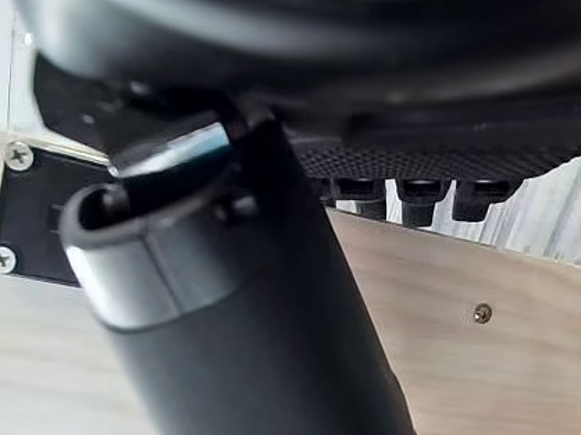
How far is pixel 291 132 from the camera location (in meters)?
0.063

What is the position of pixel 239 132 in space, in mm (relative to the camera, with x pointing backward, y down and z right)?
(-56, -10, -6)

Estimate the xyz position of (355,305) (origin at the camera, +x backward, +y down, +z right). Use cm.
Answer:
(-5.6, 1.2, 0.9)

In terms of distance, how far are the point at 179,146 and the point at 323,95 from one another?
0.062ft

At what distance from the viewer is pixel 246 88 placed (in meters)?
0.058

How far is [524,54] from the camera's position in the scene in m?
0.042

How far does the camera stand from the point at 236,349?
0.156 feet

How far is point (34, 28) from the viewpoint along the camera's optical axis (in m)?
0.051

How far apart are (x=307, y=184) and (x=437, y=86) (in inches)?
0.79

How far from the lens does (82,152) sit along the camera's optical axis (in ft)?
0.451

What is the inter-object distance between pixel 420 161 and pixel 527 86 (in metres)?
0.021

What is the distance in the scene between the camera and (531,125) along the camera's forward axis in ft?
0.157

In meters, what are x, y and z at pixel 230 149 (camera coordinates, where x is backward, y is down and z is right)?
(-0.054, -0.008, -0.007)

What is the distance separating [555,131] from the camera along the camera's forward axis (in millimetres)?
48

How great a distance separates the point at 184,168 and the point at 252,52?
1.6 cm

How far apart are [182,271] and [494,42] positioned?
0.132 feet

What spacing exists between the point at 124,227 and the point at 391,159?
0.038m

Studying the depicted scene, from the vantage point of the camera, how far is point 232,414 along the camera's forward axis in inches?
1.94
